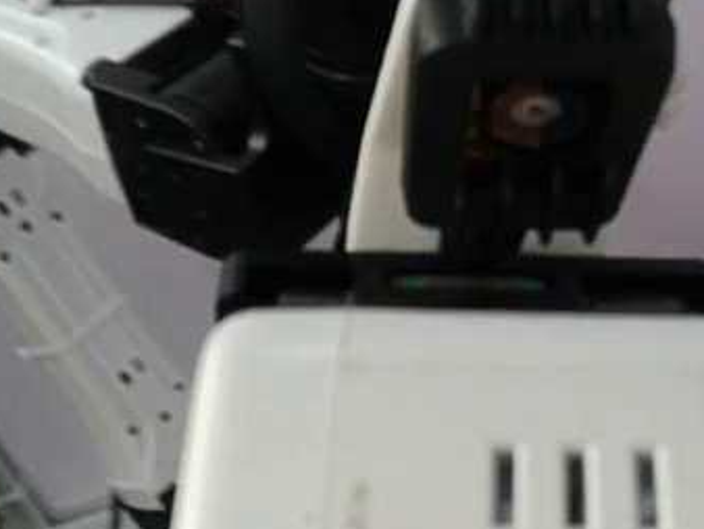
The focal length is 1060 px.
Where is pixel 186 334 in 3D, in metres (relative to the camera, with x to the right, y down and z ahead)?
(-0.124, 0.052, 0.796)

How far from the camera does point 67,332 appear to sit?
520 millimetres

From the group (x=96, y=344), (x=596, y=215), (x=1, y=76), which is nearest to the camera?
(x=596, y=215)

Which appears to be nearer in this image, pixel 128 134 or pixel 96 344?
pixel 128 134

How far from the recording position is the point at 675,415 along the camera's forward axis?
8.9cm

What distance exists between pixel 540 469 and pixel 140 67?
26.1 cm

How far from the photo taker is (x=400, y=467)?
8.8cm

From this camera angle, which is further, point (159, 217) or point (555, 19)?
point (159, 217)

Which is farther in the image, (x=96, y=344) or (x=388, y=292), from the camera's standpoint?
(x=96, y=344)

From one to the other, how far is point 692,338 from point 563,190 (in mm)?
68

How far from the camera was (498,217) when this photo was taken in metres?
0.165

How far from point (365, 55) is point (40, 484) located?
715mm

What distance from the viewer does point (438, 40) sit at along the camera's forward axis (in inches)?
5.11

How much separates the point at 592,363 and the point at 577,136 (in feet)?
0.204

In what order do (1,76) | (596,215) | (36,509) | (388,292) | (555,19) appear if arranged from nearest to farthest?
(555,19) → (596,215) → (388,292) → (1,76) → (36,509)

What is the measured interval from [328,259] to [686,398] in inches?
4.73

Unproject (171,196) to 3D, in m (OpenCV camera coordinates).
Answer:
(-0.054, -0.020, 0.315)

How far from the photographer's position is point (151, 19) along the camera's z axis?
1.126 ft

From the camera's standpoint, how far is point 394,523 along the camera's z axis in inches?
3.33

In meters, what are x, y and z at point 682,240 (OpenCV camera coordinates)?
(0.239, -0.017, 0.745)

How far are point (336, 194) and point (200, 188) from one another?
39 mm

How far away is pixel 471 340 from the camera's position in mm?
96

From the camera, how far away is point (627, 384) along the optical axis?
9.1 centimetres
